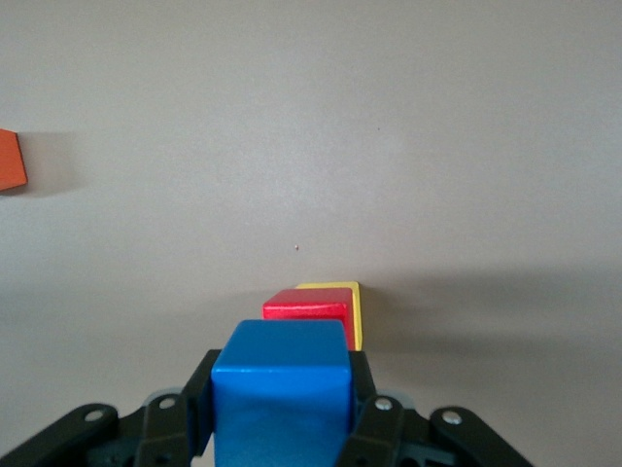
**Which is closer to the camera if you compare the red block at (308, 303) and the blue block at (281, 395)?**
The blue block

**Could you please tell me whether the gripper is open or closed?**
The gripper is closed around a blue block.

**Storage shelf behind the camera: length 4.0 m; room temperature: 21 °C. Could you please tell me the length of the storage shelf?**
The storage shelf is 4.0 m long.

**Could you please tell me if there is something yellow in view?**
Yes, there is something yellow in view.

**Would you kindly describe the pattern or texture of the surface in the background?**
Plain and mostly smooth

